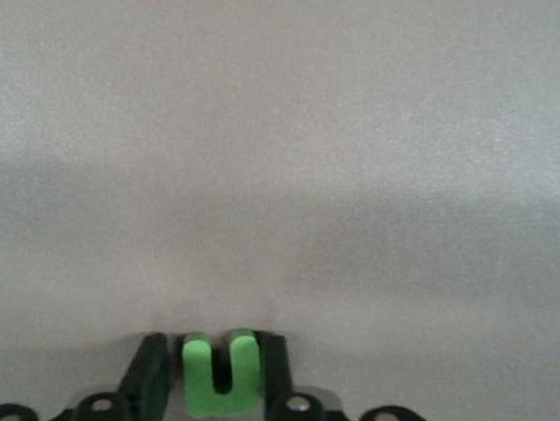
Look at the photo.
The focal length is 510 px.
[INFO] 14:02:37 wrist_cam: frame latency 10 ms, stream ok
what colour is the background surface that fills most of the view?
It's grey.
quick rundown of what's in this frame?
A green U-shaped piece sits between black gripper parts at the bottom edge, with a plain, slightly shiny grey surface filling the rest.
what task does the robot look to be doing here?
No clear task is visible, just the gripper end against a bare surface.
Say the depth of the spot at pixel (216, 79). Round it.
about 6 inches
Tell me the distance between the camera and the small flat green letter at (222, 405). Round it.
about 6 inches
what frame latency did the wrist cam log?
10 ms
Kindly provide the distance between the small flat green letter at (222, 405) and the spot at pixel (374, 333). Round it.
about 2 inches
